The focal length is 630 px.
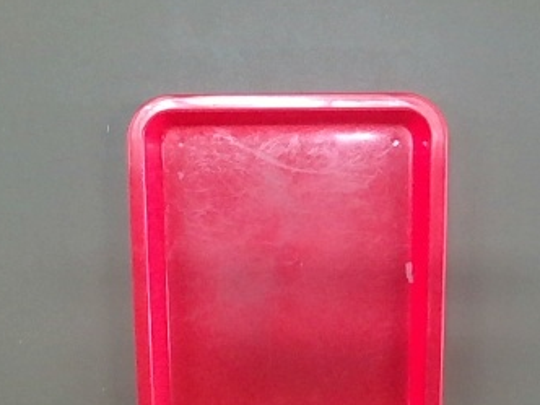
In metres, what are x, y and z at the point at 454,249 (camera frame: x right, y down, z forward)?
(0.163, 0.042, 0.548)

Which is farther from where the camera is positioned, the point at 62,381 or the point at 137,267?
the point at 62,381

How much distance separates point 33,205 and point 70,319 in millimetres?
108

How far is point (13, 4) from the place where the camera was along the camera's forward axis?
0.562 m

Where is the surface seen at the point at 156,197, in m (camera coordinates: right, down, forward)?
(-0.097, -0.004, 0.552)

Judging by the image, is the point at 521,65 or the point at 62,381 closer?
the point at 521,65

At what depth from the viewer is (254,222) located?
558mm

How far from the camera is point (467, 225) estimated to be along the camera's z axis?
0.546 meters

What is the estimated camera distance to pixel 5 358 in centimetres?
58.1

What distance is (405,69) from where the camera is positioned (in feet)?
1.780

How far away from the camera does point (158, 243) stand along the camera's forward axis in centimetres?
55.4

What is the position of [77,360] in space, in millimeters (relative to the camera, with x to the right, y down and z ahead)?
(-177, 145, 576)

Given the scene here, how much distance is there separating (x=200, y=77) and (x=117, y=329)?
237 mm

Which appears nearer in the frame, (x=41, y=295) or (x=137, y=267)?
(x=137, y=267)

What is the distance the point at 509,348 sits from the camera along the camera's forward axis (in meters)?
0.550

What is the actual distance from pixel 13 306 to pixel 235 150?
0.248 metres

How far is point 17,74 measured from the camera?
0.565 meters

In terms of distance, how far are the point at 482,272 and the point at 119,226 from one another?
325mm

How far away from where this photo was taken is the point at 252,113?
53.9 centimetres

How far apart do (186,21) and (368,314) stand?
11.83 inches

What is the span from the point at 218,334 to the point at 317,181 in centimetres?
16.4
